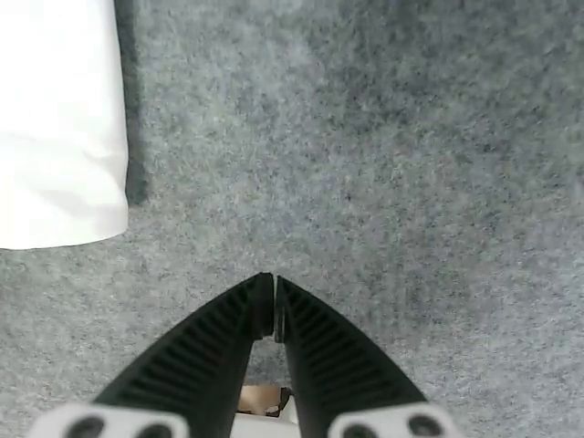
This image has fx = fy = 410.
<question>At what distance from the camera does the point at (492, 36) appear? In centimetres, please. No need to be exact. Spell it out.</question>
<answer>fourteen centimetres</answer>
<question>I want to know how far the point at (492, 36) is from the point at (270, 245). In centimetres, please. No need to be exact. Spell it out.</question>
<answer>twelve centimetres</answer>
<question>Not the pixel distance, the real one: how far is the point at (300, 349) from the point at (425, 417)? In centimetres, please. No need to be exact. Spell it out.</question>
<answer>three centimetres</answer>
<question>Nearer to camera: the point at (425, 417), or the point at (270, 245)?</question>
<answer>the point at (425, 417)</answer>
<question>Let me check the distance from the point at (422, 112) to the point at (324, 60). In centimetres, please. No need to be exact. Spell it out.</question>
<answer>four centimetres</answer>
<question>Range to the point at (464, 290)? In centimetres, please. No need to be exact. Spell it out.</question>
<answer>twenty centimetres</answer>
